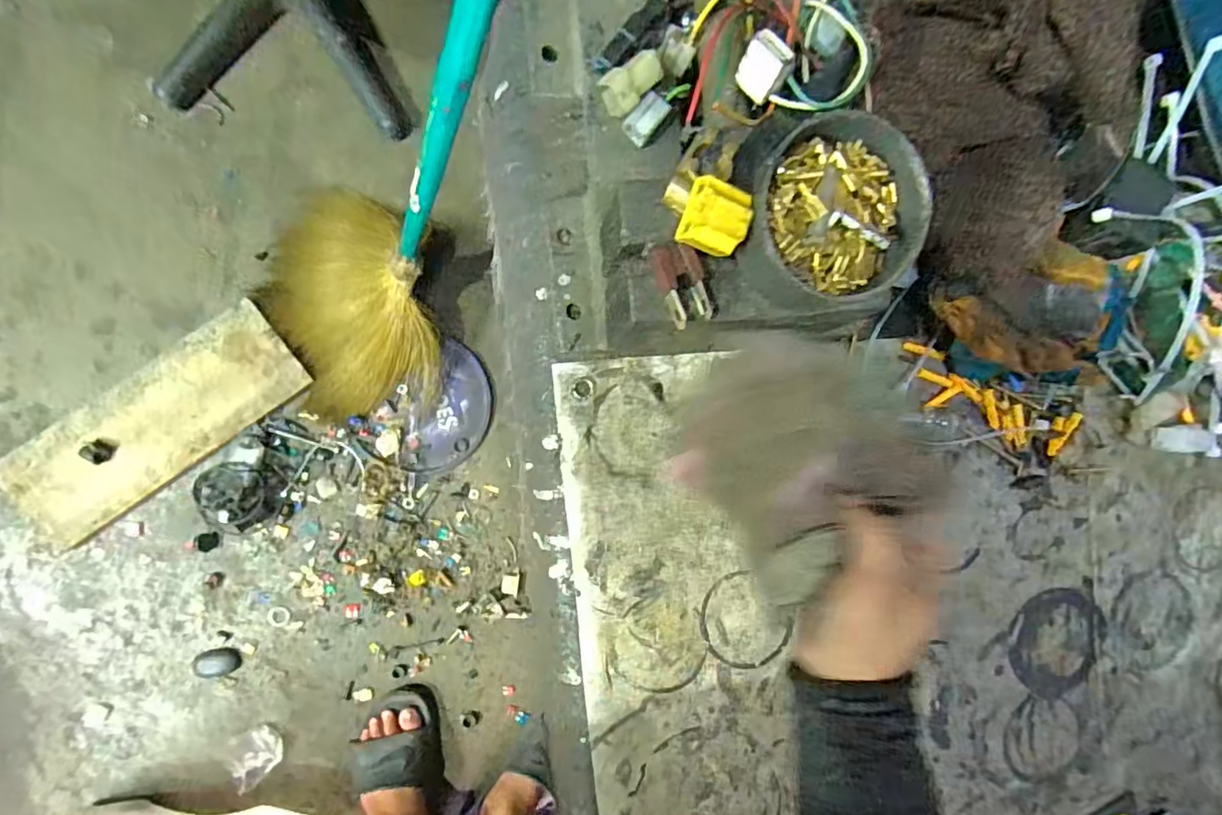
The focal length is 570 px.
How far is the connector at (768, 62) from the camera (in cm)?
29.5
